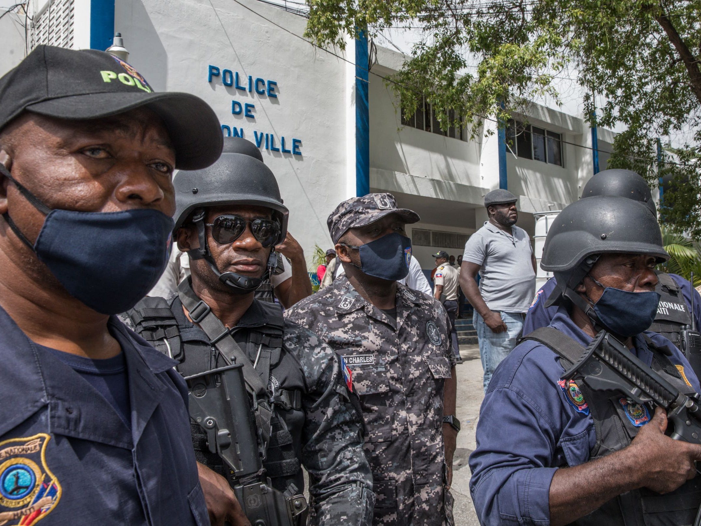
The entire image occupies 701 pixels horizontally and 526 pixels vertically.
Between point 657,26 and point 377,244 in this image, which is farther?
point 657,26

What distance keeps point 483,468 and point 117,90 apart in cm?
148

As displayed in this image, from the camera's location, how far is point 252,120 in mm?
9195

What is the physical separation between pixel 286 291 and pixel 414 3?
5.96m

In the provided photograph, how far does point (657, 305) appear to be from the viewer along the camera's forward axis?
1923 millimetres

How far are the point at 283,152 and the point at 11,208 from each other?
8774 millimetres

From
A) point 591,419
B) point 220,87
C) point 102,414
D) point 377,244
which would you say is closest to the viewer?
point 102,414

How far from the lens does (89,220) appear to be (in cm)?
100

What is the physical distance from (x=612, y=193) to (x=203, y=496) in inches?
131

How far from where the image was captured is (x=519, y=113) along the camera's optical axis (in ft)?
35.4

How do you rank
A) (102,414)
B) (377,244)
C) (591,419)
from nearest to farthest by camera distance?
(102,414)
(591,419)
(377,244)

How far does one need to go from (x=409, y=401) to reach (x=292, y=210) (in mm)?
7263

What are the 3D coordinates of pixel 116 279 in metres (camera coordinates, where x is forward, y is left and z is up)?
(1.03, 0.45, -0.03)

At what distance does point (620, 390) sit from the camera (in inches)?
66.3

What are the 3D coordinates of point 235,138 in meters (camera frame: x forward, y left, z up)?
(2.33, 0.49, 0.54)

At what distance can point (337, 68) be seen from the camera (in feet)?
34.2

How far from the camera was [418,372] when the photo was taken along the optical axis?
2568mm

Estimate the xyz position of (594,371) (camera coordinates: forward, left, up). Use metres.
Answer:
(1.70, -0.77, -0.34)

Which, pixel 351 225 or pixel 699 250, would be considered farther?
pixel 699 250

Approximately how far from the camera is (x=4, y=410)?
0.89 metres

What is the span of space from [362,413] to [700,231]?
11379 mm

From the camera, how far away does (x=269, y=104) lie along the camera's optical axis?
9.39m

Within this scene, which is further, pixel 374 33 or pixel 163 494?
pixel 374 33
